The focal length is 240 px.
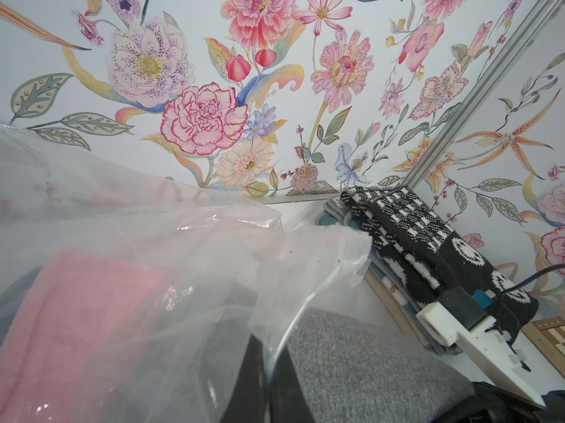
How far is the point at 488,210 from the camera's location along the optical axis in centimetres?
73.6

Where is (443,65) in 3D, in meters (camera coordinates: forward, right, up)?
(0.613, 0.402, 0.345)

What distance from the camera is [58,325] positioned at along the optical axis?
0.763 feet

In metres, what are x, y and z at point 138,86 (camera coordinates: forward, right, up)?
(0.344, -0.219, 0.178)

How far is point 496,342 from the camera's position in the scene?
23.2cm

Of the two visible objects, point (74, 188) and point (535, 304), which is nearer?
point (74, 188)

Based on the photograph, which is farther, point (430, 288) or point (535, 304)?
point (535, 304)

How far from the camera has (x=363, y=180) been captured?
0.800 metres

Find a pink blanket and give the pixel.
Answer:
(80,311)

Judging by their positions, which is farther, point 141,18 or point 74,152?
point 74,152

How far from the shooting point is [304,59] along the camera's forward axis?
0.441 metres

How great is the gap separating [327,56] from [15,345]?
1.893ft

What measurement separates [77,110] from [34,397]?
32.8 centimetres

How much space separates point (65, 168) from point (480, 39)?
939 mm

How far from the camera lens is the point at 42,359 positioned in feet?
0.694

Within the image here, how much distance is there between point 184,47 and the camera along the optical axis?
343 mm

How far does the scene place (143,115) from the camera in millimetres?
372

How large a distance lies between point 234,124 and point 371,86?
333mm
